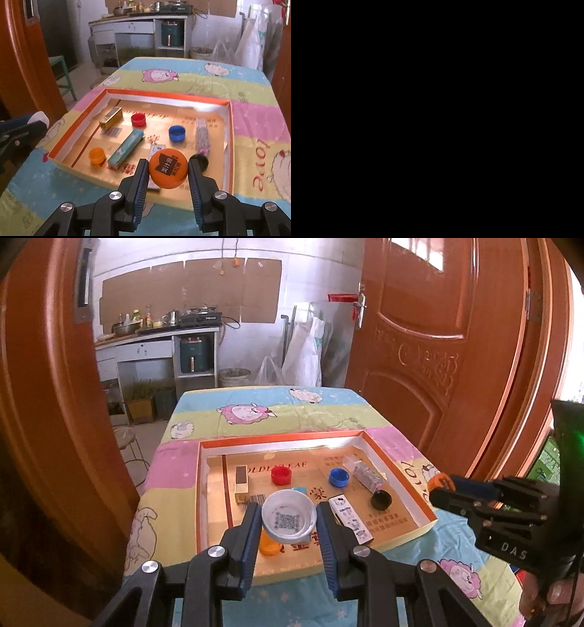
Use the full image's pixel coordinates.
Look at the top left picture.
1. From where this photo was taken, how far away is the orange cap at x=168, y=171?
(A) 112 millimetres
(B) 61 millimetres
(A)
2. How far away from the viewer does the spot at x=92, y=130 sit?
(A) 175 millimetres
(B) 342 millimetres
(C) 667 millimetres
(B)
3. How far is the orange cap at x=168, y=171 to the red cap at x=138, y=120?
(A) 232 millimetres
(B) 136 millimetres
(A)
4. What's the distance from my viewpoint to the red cap at x=138, y=120?
(A) 159 millimetres
(B) 233 millimetres
(C) 339 millimetres
(D) 109 millimetres
(C)
5. What's the distance between the blue cap at x=177, y=133 and the spot at x=54, y=115?
(A) 152 millimetres
(B) 308 millimetres
(C) 75 millimetres
(B)
